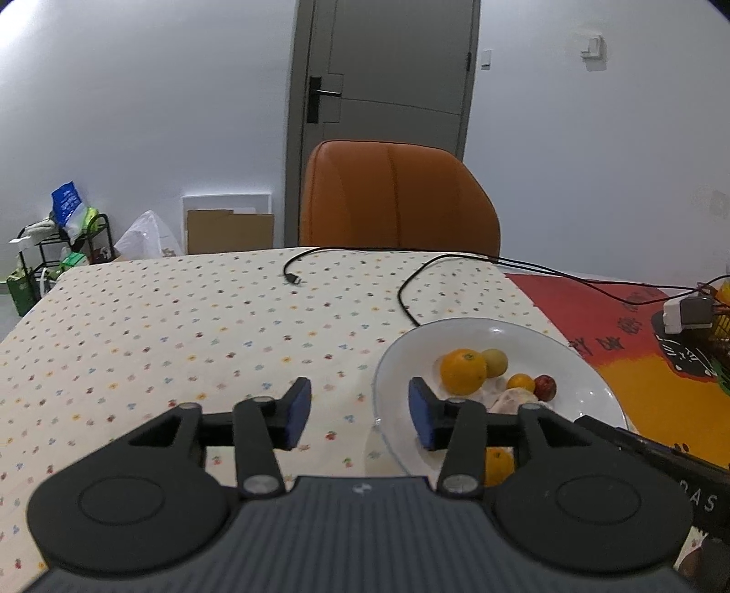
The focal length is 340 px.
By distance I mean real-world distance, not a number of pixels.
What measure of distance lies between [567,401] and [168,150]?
1.777 m

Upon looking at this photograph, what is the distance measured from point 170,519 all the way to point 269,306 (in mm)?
329

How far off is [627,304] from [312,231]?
1.857 feet

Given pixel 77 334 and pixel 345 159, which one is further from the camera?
pixel 345 159

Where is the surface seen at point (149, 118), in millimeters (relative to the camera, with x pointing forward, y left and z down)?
(1227, 1029, -906)

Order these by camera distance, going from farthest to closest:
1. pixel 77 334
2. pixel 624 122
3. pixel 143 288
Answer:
pixel 624 122
pixel 143 288
pixel 77 334

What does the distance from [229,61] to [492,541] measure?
1750mm

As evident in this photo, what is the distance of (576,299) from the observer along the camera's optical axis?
45.8 cm

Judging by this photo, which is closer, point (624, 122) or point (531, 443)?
point (531, 443)

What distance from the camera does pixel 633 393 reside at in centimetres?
28.3

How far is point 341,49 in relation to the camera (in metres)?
1.251

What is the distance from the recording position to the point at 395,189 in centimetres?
67.4

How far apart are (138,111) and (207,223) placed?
0.714 meters

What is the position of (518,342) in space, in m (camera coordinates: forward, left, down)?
(0.296, -0.148, 0.036)

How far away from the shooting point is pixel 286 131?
55.96 inches

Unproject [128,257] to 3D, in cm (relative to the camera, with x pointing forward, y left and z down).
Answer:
(132.4, 110.2, -22.4)

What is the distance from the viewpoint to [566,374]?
0.871ft

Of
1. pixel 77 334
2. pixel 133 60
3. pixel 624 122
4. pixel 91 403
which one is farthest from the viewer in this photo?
pixel 133 60

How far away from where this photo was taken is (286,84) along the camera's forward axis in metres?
1.307

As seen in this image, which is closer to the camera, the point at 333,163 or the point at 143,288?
the point at 143,288

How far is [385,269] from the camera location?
1.549 feet

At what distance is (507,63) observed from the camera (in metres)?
1.102

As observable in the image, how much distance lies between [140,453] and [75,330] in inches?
14.03
